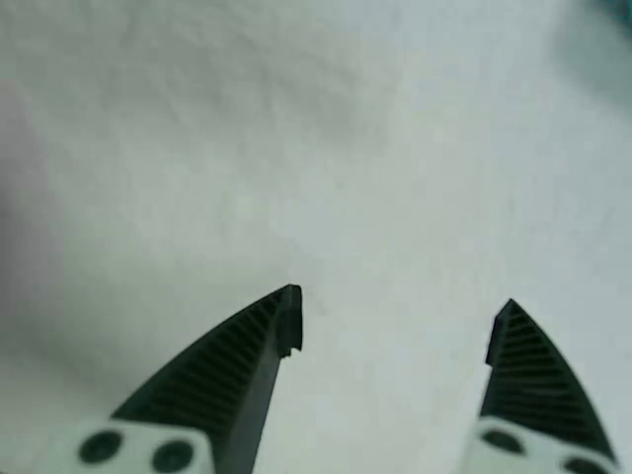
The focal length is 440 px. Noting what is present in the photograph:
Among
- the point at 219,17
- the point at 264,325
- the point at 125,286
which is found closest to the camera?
the point at 264,325

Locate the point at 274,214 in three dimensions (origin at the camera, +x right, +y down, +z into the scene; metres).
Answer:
(-0.022, -0.010, 0.188)

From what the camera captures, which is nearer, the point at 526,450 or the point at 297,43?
the point at 526,450

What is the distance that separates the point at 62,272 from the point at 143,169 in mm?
61

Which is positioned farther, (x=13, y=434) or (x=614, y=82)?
(x=13, y=434)

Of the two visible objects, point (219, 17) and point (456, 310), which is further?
point (456, 310)

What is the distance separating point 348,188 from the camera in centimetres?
18.4

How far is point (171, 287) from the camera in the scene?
199 millimetres

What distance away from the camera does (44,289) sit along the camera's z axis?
19.9cm

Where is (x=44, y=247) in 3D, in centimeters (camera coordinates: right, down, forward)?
(-12.1, 0.4, 19.3)

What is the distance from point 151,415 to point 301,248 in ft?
0.38

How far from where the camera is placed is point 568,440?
77 mm

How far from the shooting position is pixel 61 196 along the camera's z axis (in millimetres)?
186

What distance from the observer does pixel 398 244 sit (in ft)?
0.63

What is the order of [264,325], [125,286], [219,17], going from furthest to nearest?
[125,286] → [219,17] → [264,325]

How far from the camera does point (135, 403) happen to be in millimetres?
84

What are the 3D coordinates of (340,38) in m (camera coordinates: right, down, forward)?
(0.005, -0.074, 0.166)

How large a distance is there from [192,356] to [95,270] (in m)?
0.12

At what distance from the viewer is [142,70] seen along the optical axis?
0.17 meters

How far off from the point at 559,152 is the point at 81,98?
0.19m

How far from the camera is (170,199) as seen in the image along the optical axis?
18.6 cm

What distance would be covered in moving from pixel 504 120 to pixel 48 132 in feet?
0.59

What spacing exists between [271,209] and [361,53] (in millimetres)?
71
